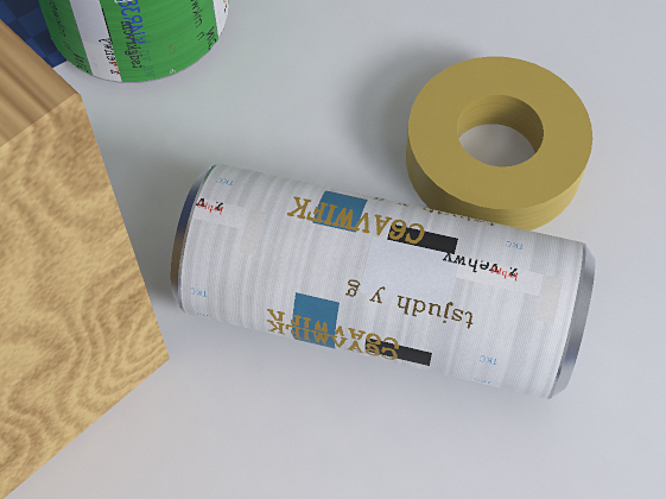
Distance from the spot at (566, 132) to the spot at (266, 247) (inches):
5.1
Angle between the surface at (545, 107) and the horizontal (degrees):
0
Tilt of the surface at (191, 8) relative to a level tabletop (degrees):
90
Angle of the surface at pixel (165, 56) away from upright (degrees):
0
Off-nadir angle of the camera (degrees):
28
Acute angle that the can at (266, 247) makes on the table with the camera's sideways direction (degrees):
15
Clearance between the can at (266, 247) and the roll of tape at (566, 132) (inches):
0.6
